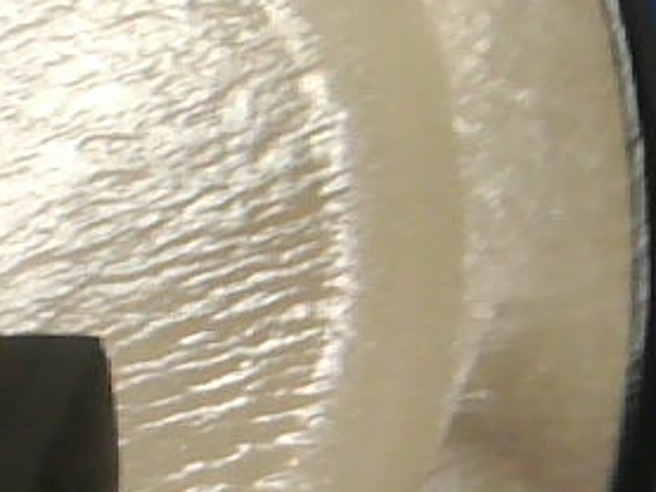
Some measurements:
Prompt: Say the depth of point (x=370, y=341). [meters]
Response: ~0.161 meters

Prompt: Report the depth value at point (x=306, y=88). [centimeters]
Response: ~17.0 centimeters

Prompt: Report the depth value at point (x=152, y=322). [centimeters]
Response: ~18.7 centimeters

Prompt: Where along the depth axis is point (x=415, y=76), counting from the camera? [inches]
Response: ~6.1 inches

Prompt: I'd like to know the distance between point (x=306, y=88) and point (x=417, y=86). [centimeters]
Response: ~2.1 centimeters

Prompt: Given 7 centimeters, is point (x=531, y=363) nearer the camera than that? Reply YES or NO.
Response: NO

